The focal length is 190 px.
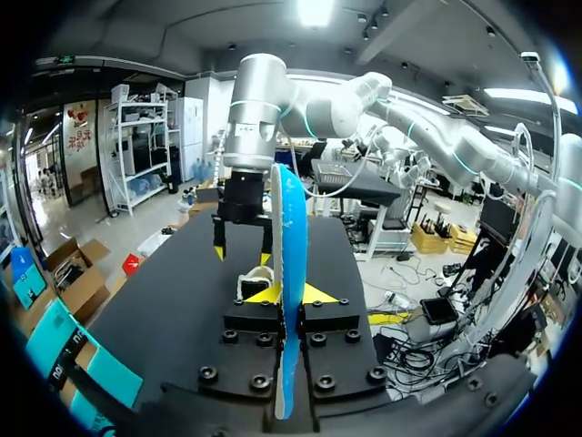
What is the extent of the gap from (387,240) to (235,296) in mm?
1751

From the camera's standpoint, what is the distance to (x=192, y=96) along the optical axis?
3.73m

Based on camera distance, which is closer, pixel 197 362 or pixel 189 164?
pixel 197 362

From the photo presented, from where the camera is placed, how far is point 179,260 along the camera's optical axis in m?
0.53

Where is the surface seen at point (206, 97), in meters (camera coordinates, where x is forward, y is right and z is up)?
(3.757, -2.108, 2.833)

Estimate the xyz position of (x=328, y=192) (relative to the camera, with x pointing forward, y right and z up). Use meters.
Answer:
(1.442, 0.272, 0.159)

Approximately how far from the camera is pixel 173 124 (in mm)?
3126

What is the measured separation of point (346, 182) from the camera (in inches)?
55.32

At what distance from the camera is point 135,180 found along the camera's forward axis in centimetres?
236.5

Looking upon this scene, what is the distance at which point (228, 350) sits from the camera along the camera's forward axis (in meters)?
0.06

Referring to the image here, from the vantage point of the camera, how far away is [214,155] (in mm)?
3485

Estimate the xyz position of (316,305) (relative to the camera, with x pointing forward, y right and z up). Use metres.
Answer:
(0.082, 0.011, -0.043)

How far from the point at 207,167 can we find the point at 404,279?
371.3 centimetres

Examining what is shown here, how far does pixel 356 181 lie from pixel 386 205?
0.32m

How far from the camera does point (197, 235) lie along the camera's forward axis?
67.4 centimetres

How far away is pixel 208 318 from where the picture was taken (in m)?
0.36

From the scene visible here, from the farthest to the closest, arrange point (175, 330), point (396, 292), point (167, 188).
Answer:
point (167, 188) > point (396, 292) > point (175, 330)

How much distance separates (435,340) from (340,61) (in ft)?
16.60

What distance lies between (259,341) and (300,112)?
38.7cm

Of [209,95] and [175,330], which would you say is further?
[209,95]

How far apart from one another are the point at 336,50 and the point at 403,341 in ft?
16.85

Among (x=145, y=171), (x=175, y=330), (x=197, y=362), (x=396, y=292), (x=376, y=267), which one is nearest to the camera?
(x=197, y=362)

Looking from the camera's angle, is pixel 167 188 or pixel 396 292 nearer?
pixel 396 292
